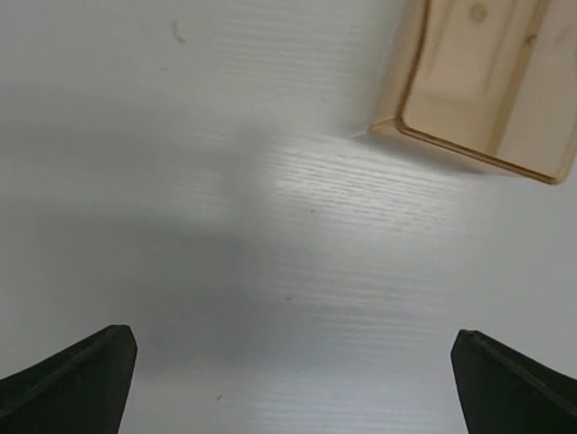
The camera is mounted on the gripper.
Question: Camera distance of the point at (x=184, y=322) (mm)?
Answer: 282 mm

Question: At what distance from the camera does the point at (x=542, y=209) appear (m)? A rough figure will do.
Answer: 0.29 m

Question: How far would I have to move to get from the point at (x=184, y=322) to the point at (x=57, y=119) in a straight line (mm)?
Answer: 120 mm

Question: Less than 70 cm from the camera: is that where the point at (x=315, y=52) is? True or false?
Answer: True

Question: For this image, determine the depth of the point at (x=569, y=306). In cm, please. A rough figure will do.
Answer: 30 cm

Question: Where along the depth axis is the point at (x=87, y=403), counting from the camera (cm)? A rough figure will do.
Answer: 12 cm

